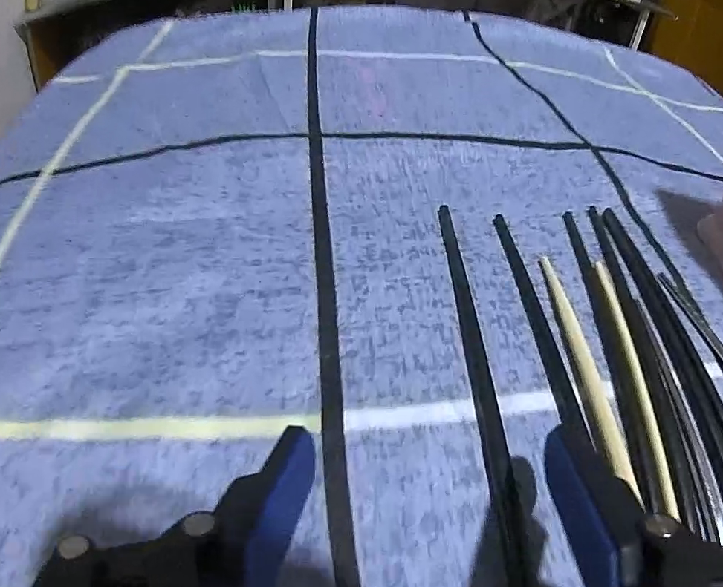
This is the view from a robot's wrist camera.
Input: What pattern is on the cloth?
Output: The blue cloth has a grid of crossing dark and pale lines.
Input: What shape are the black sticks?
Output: The black sticks are long, thin and straight.
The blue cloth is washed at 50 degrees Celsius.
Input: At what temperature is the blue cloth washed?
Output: The blue cloth is washed at 50 degrees Celsius.
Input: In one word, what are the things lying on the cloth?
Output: Chopsticks
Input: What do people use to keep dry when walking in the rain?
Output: An umbrella or raincoat
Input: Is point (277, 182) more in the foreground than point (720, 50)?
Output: yes
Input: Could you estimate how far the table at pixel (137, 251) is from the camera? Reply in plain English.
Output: That's 6.9 inches.
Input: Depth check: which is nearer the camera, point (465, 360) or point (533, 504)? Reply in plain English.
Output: The closer one is point (533, 504).
